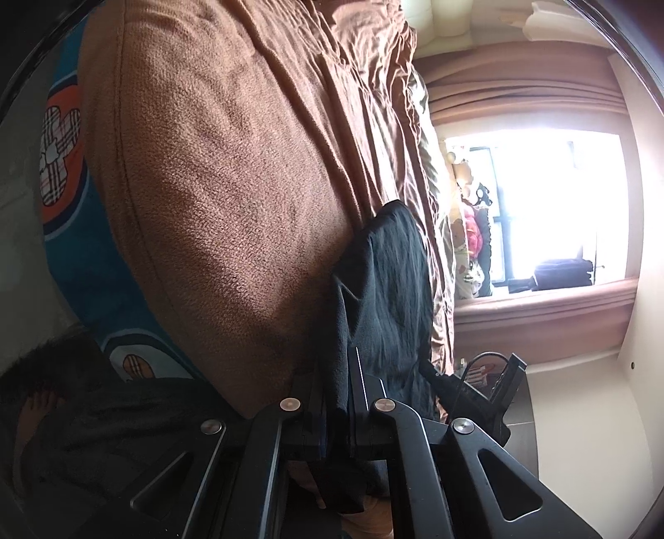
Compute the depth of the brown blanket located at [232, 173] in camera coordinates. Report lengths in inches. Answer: About 3.9 inches.
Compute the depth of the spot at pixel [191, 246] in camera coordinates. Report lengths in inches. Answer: About 3.4 inches.
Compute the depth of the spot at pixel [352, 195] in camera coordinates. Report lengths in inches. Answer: About 8.5 inches.
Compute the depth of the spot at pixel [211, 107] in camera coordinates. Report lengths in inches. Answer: About 3.3 inches.
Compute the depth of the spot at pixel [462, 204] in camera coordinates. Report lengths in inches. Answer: About 60.9 inches.
